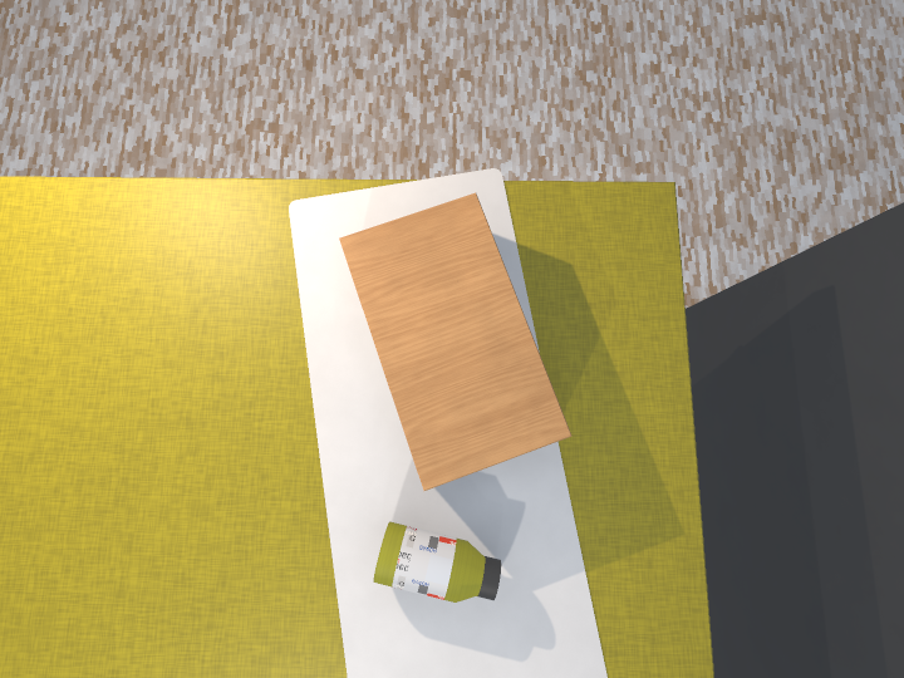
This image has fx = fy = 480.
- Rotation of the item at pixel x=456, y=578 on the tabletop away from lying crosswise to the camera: 13 degrees
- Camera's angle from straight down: 10 degrees
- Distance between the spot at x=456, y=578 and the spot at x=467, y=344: 0.177 m
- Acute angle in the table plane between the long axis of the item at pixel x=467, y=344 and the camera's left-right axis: 70 degrees
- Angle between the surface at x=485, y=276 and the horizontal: 0 degrees
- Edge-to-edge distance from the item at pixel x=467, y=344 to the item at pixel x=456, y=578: 0.036 m
